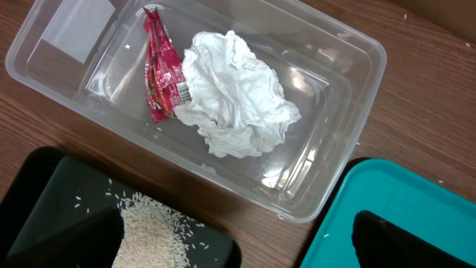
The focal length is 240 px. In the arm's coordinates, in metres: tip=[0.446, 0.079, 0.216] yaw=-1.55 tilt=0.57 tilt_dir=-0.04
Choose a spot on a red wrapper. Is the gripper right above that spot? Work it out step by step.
Red wrapper: pixel (166, 85)
Where the gripper would land: (231, 180)
Offset right in the image: about -0.082 m
Offset up in the image: about 0.118 m
Image right, in the arm's axes = (cos(yaw), sin(yaw)) = (cos(-1.55), sin(-1.55)) = (0.021, -1.000)
Image up, in the arm's axes = (-sin(yaw), cos(yaw)) = (1.000, 0.021)
Move = offset right * image right + offset up * image up = -0.082 * (0.021, -1.000) + 0.118 * (1.000, 0.021) = (0.116, 0.084) m
Target = tip + move = (0.446, 0.079) + (0.116, 0.084) = (0.562, 0.163) m
Distance to move = sqrt(0.116^2 + 0.084^2) = 0.143 m
Lined up (within 0.02 m)? 0.143 >= 0.02, so no
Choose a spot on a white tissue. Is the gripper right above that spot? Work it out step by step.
White tissue: pixel (239, 109)
Where the gripper would land: (231, 180)
Offset right in the image: about 0.008 m
Offset up in the image: about 0.087 m
Image right, in the arm's axes = (cos(yaw), sin(yaw)) = (cos(-1.55), sin(-1.55)) = (0.021, -1.000)
Image up, in the arm's axes = (-sin(yaw), cos(yaw)) = (1.000, 0.021)
Move = offset right * image right + offset up * image up = 0.008 * (0.021, -1.000) + 0.087 * (1.000, 0.021) = (0.087, -0.006) m
Target = tip + move = (0.446, 0.079) + (0.087, -0.006) = (0.533, 0.073) m
Distance to move = sqrt(0.087^2 + (-0.006)^2) = 0.087 m
Lined up (within 0.02 m)? 0.087 >= 0.02, so no
